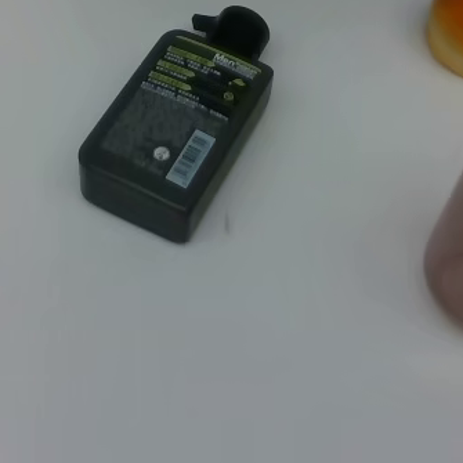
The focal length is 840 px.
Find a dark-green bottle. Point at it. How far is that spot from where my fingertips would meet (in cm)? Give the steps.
Where the fingertips would meet: at (215, 342), depth: about 12.4 cm
Dark-green bottle: at (180, 123), depth: about 40.9 cm
Ahead = object depth - fingertip depth = 40.9 - 12.4 = 28.5 cm
Right of the fingertips: about -0.9 cm
Down from the fingertips: about -3.7 cm
Total distance = sqrt(ahead^2 + right^2 + down^2) = sqrt(28.5^2 + (-0.9)^2 + (-3.7)^2) = 28.8 cm
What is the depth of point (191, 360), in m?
0.377
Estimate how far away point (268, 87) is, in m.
0.439
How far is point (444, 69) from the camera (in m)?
0.488
